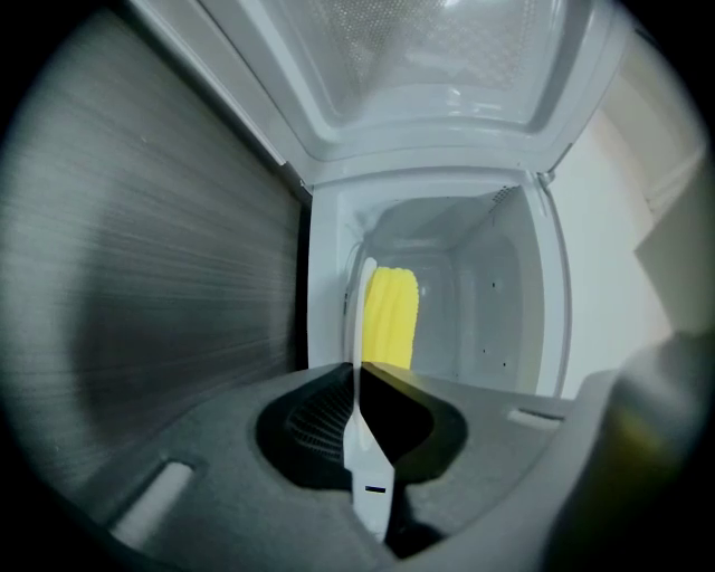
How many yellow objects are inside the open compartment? There is one yellow object inside the compartment.
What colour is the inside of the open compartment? The inside of the compartment is white or pale grey.
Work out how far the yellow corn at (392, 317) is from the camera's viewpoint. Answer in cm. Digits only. 13.7
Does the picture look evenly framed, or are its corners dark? Dark corners, with a fisheye look.
